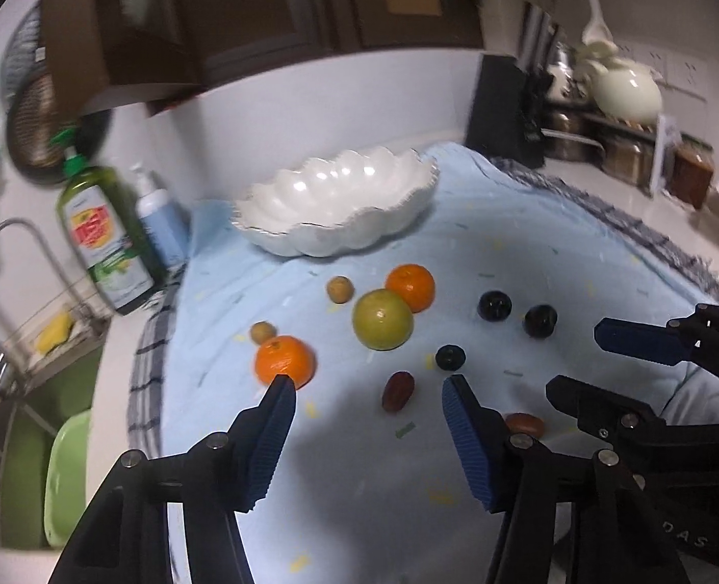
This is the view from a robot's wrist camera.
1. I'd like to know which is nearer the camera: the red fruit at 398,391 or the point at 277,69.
red fruit at 398,391
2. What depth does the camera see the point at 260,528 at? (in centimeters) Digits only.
14.7
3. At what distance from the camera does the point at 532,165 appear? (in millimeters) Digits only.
508
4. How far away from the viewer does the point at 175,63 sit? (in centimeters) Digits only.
27.3
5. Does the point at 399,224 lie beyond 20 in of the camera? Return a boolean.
False
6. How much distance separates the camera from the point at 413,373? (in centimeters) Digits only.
22.7
